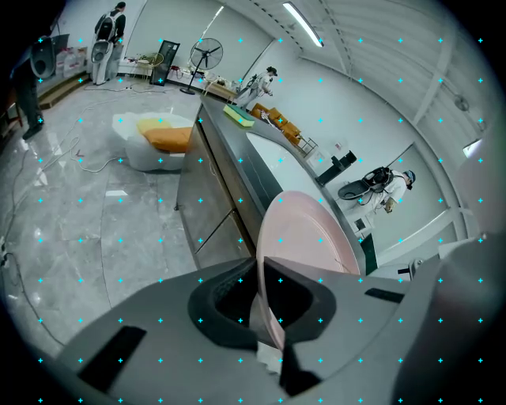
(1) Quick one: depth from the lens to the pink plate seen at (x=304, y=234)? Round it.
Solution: 6 inches
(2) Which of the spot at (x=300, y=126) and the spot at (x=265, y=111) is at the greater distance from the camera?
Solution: The spot at (x=265, y=111)
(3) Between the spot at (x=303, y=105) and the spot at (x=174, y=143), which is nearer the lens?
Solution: The spot at (x=174, y=143)
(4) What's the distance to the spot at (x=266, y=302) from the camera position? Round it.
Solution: 3 inches
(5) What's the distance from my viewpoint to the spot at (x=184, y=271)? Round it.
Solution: 21 inches
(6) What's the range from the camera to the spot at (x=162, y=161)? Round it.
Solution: 26 inches
